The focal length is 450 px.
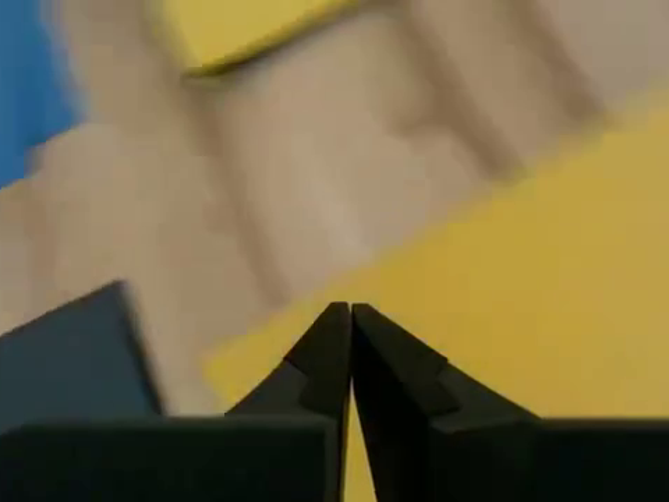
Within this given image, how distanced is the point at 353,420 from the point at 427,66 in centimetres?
16.5

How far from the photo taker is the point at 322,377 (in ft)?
0.221

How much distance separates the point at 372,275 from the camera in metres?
0.201

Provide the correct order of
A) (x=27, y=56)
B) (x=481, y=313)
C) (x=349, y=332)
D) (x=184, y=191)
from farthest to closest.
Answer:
(x=27, y=56)
(x=184, y=191)
(x=481, y=313)
(x=349, y=332)

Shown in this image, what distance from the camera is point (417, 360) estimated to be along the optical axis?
2.93 inches

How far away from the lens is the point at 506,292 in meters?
0.192

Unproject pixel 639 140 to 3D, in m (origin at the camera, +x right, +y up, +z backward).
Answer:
(0.129, 0.047, -0.197)

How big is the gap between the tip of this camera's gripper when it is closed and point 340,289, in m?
0.092

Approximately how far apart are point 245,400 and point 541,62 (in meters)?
0.211

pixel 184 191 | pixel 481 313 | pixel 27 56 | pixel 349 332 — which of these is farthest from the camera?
pixel 27 56

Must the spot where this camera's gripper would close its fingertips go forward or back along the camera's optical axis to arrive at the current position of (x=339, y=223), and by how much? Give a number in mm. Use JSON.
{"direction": "forward", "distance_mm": 98}

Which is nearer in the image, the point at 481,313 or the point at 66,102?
the point at 481,313

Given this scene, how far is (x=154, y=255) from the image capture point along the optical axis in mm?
217

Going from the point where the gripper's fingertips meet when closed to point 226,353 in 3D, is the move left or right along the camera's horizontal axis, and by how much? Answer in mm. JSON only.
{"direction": "left", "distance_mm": 54}

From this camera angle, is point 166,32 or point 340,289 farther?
point 166,32

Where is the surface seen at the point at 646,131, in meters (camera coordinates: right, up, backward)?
(0.132, 0.051, -0.197)

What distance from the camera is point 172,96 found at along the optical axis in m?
0.232

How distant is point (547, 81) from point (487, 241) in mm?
79

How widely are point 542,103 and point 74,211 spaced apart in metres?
0.234

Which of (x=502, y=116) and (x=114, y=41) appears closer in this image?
(x=502, y=116)

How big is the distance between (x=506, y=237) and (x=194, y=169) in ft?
0.492

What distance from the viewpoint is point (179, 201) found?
22.0 cm

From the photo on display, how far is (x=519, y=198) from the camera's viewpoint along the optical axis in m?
0.199

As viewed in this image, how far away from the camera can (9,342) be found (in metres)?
0.218

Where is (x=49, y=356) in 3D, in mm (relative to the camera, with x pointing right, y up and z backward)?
(-140, -52, -214)

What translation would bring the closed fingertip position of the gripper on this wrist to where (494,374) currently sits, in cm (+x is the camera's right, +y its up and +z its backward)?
(6.0, -3.2, -7.8)

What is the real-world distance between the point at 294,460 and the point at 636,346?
7.64 inches
